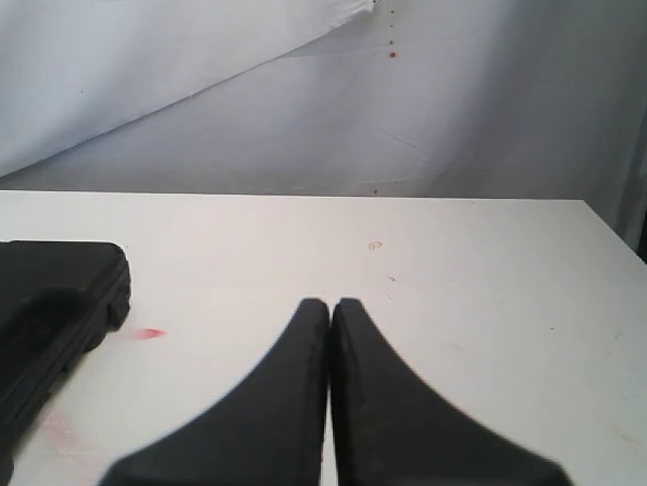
**What's the z-distance of pixel (631, 75) from the camera? Tell me briefly.**
89.0 cm, roughly.

**What's the distance from my viewpoint to pixel (632, 470)? Answer in a sentence.**
It's about 34.5 cm away.

**Quick one: depth of pixel (316, 108)? Tell me briefly.**
Looks like 92.2 cm.

**How far is pixel (631, 75) to pixel (211, 2)? Tell me briefly.**
70.0 cm

